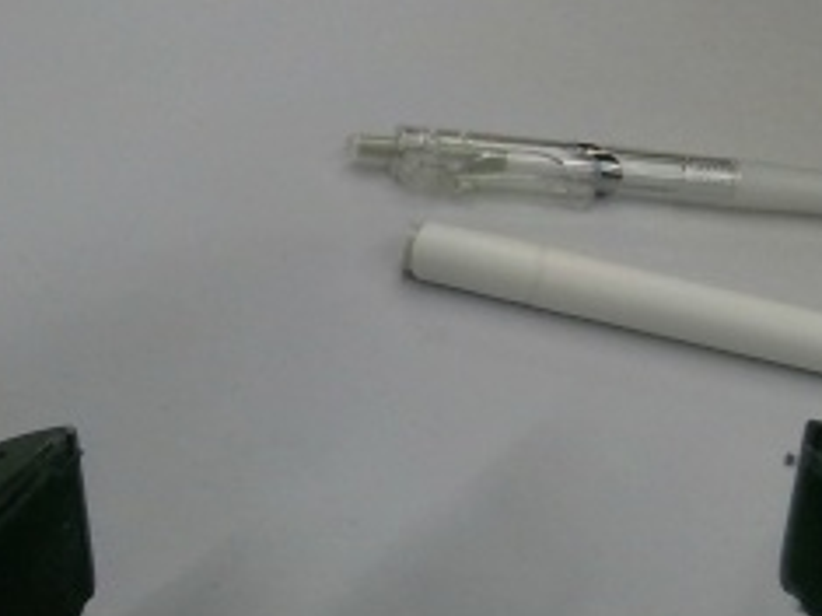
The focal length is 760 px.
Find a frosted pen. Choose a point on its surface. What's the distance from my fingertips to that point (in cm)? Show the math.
Where the fingertips would meet: at (422, 460), depth ~ 11.4 cm
Frosted pen: at (501, 267), depth ~ 15.9 cm
Ahead = object depth - fingertip depth = 15.9 - 11.4 = 4.5 cm
Right of the fingertips ~ 2.0 cm
Down from the fingertips ~ -3.7 cm
Straight-line distance = sqrt(ahead**2 + right**2 + down**2) = sqrt(4.5**2 + 2.0**2 + (-3.7)**2) = 6.2 cm
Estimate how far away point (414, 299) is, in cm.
16.4
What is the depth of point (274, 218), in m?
0.174
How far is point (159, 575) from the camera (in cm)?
12.5
